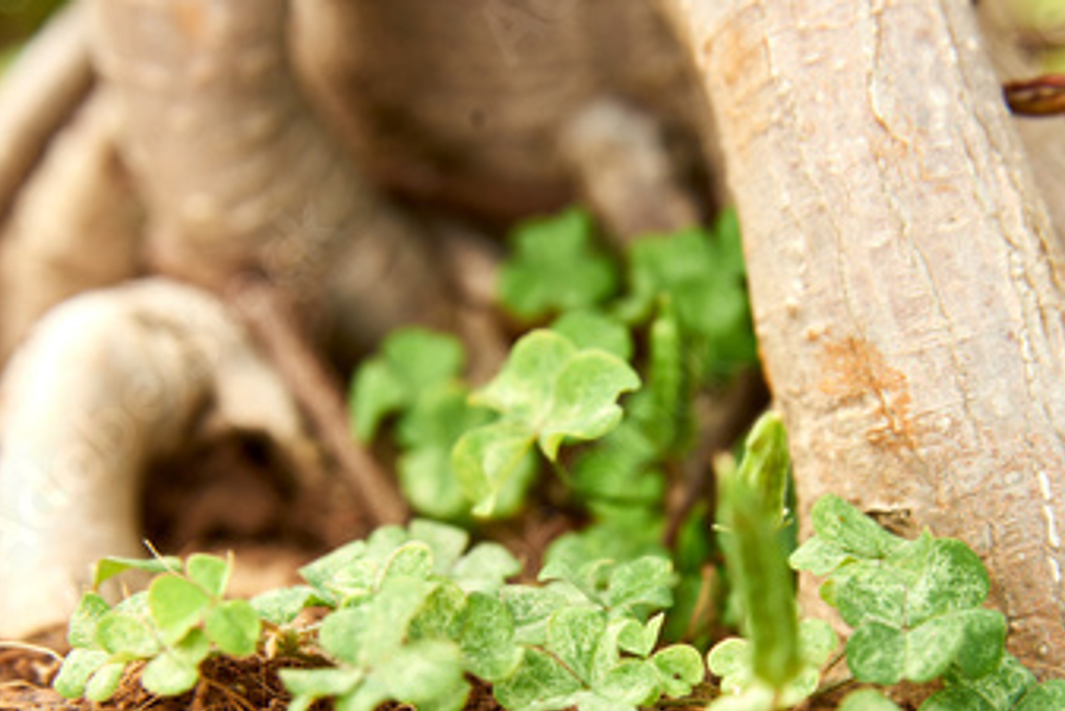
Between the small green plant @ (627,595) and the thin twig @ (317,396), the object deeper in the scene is the thin twig.
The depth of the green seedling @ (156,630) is 15.6 cm.
